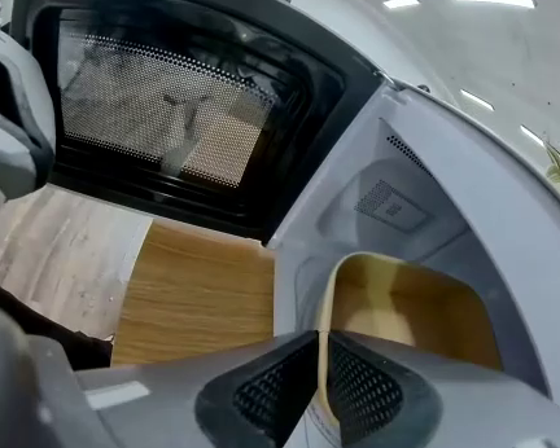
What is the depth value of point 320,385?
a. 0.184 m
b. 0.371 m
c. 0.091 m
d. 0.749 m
c
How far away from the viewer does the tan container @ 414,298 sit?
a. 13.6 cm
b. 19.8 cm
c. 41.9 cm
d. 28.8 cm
a
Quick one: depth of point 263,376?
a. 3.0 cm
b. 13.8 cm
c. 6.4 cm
c
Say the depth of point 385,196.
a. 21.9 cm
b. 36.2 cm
a
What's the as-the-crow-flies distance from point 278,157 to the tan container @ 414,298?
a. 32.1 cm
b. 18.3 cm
b
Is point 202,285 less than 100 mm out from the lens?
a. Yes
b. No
b
